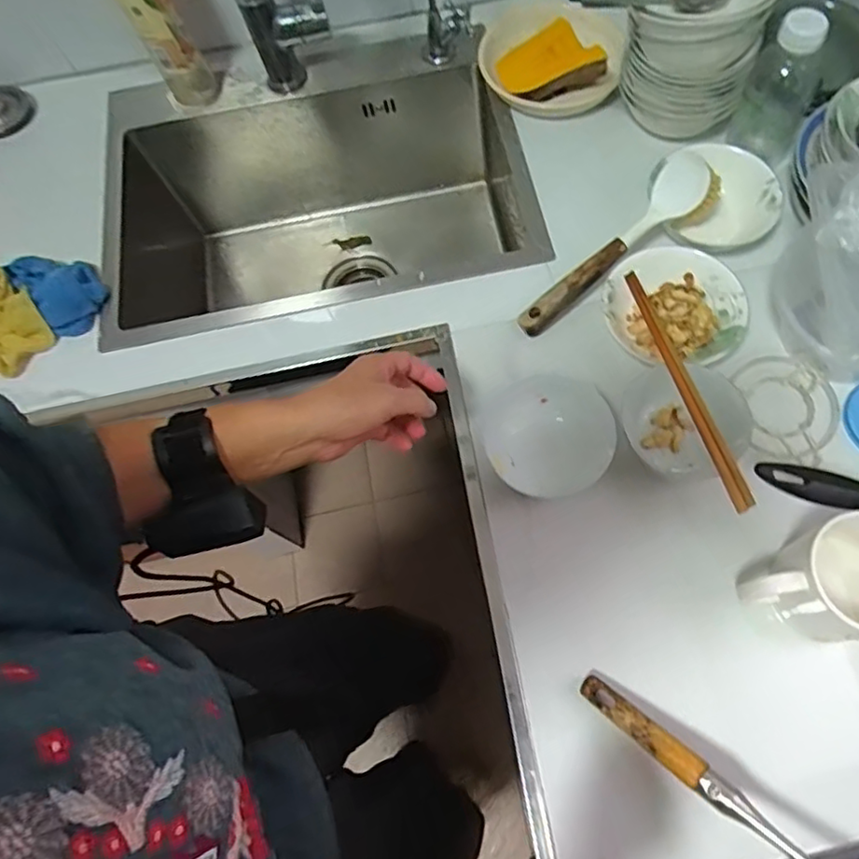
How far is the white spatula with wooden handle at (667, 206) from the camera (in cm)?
61.7
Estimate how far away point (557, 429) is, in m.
0.526
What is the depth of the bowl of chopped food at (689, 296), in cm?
61.0
